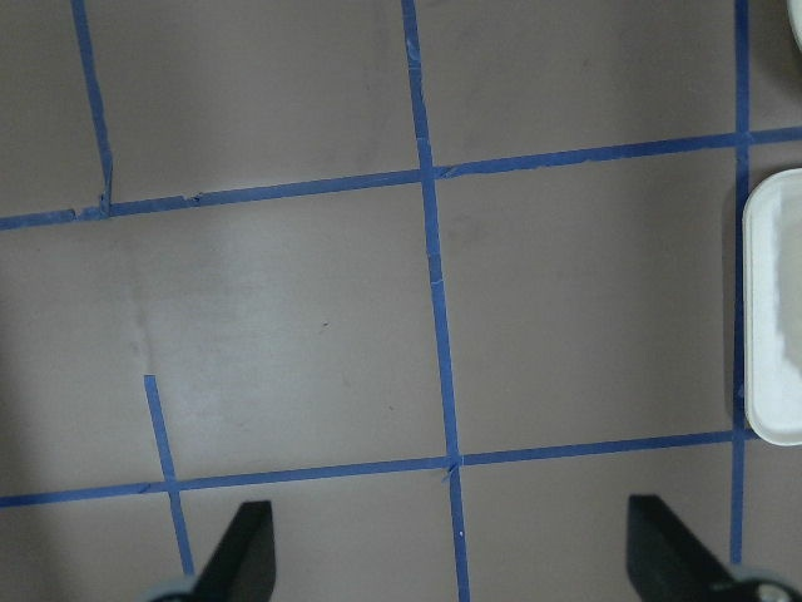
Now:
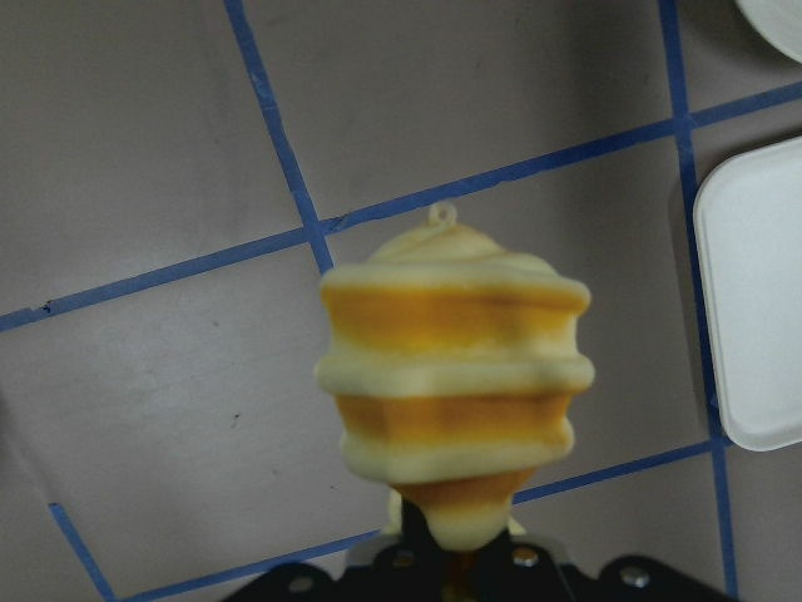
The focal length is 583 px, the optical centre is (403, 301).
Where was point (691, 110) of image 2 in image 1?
[751, 129]
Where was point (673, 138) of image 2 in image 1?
[733, 149]
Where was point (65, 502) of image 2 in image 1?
[160, 376]
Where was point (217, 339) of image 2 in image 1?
[326, 251]
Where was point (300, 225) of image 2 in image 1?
[417, 167]
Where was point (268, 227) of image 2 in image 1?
[391, 164]
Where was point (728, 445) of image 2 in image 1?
[749, 437]
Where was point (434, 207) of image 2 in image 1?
[528, 171]
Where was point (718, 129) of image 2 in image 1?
[771, 149]
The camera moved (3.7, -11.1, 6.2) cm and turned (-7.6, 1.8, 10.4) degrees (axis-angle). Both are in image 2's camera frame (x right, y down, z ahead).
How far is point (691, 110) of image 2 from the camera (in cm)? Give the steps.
In image 1: (751, 129)
Lens distortion: small
Corrected for the turn = (751, 129) rotated by (7.6, -1.8, -10.4) degrees = (701, -17)
Shift in y = -17 - 110 = -127 px
Pixels from centre = -17 - 301 = -318 px
Depth = (focal length * move down - pixels from centre * move ahead) / shift = (583 * (-11.1) - (-318) * 6.2) / (-127) = (-6471.3 - (-1971.6)) / (-127) = -4499.7 / (-127) = 35.4 cm
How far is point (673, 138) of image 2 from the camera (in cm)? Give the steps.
In image 1: (733, 149)
Lens distortion: small
Corrected for the turn = (733, 149) rotated by (7.6, -1.8, -10.4) degrees = (685, 8)
Shift in y = 8 - 138 = -130 px
Pixels from centre = 8 - 301 = -293 px
Depth = (focal length * move down - pixels from centre * move ahead) / shift = (583 * (-11.1) - (-293) * 6.2) / (-130) = (-6471.3 - (-1816.6)) / (-130) = -4654.7 / (-130) = 35.8 cm
